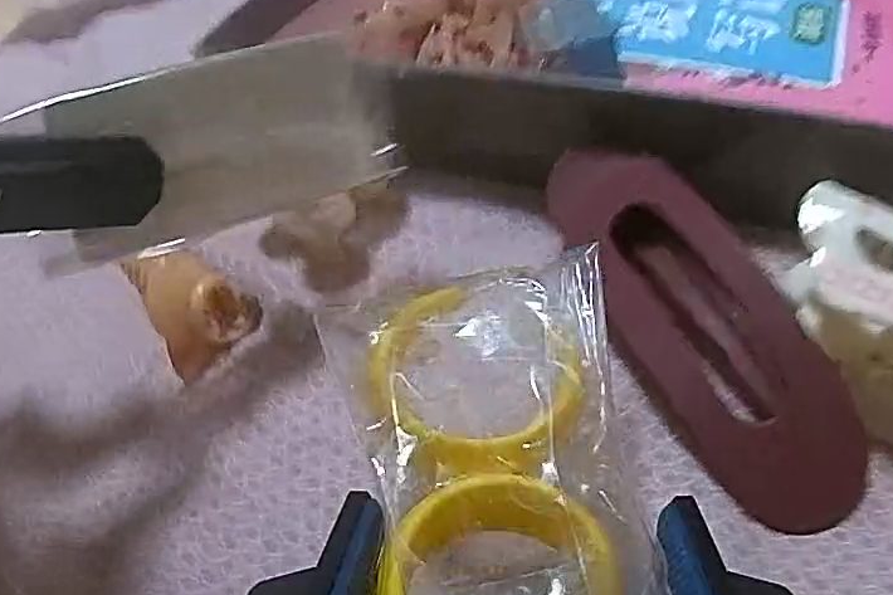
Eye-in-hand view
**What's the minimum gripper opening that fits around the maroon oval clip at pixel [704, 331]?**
around 37 mm

